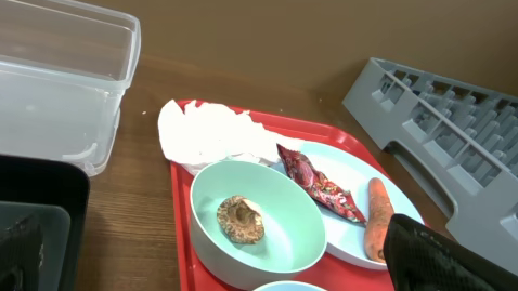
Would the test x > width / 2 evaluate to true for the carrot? yes
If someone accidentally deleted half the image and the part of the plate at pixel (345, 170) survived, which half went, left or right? left
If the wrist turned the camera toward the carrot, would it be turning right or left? right
